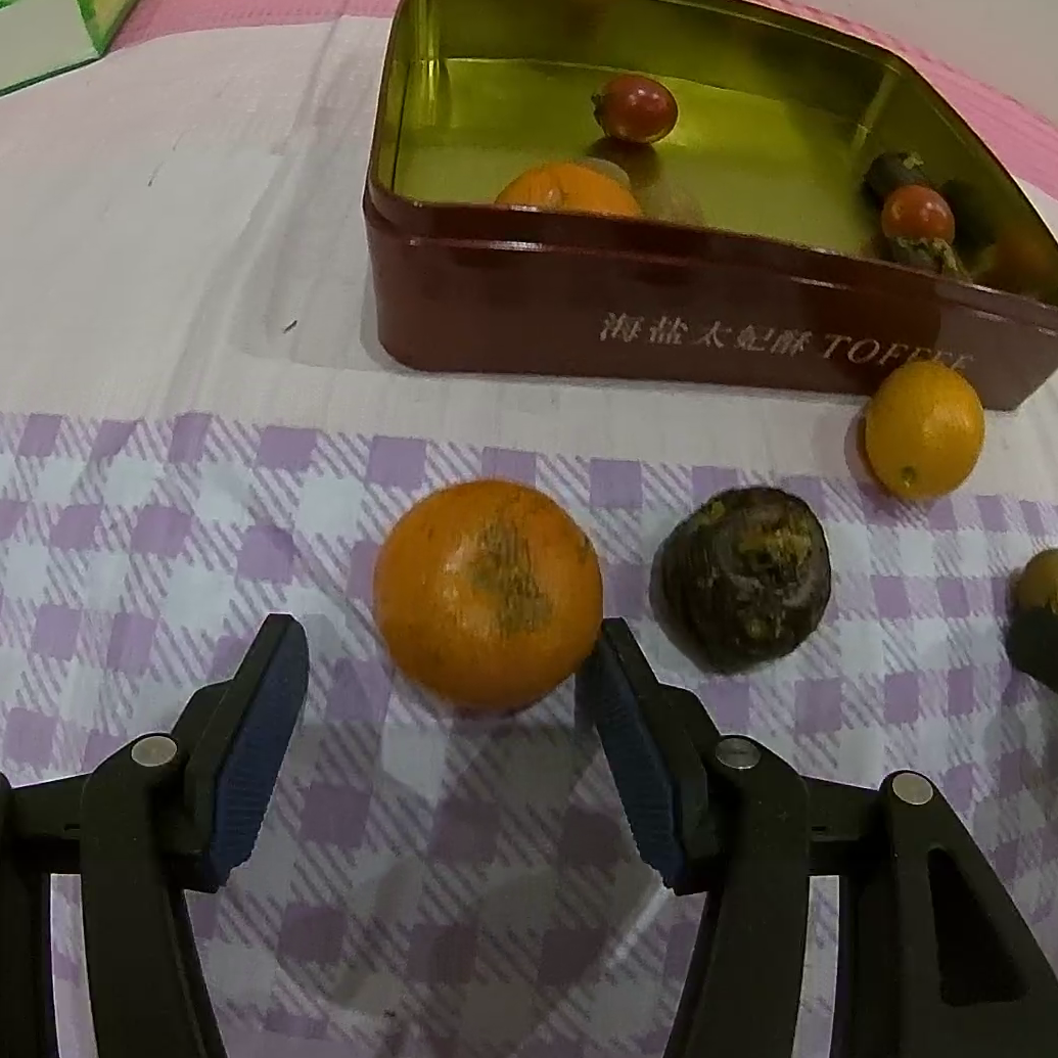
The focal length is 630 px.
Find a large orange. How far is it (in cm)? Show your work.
Position in the image: (488, 592)
Edges: (373, 595), (601, 595)
Size in pixels = 601 - 373 = 228 px
True size: about 3.9 cm
Depth = focal length * true size / size in pixels = 630 * 3.9 / 228 = 10.8 cm
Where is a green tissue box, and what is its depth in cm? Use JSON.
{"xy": [50, 14], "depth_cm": 22.4}
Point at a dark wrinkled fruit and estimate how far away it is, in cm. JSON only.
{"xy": [743, 583], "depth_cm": 11.1}
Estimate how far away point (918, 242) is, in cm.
15.9
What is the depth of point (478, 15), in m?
0.216
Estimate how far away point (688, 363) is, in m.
0.149
